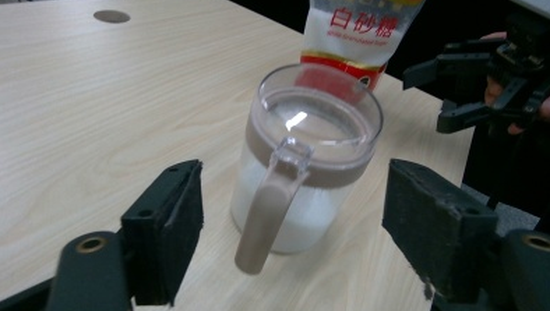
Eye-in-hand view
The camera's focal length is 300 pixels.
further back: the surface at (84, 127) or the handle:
the surface at (84, 127)
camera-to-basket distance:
not found
